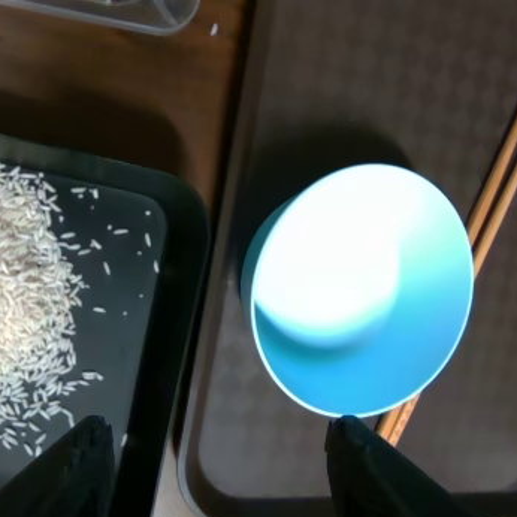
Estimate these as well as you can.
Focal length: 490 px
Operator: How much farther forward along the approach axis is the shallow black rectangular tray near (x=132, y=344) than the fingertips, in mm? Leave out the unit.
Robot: 130
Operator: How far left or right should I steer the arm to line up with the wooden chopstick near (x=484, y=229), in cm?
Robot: right by 16.5
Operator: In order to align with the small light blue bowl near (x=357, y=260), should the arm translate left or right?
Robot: right
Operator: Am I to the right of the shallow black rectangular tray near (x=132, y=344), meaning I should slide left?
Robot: Yes
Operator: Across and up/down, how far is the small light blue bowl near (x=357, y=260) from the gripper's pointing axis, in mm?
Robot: right by 77, then down by 41
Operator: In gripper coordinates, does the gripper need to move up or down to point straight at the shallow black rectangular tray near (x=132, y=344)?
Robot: down
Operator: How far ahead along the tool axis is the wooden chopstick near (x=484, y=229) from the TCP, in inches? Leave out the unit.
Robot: 8.2
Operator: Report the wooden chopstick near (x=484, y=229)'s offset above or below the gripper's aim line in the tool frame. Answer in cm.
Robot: down by 3.7
